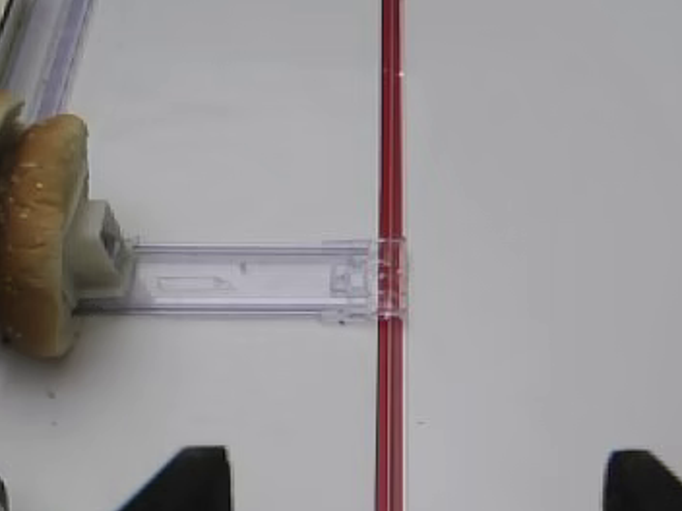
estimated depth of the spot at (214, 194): 43.8 centimetres.
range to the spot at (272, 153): 45.2 centimetres.
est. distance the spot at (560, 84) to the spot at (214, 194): 18.3 centimetres.
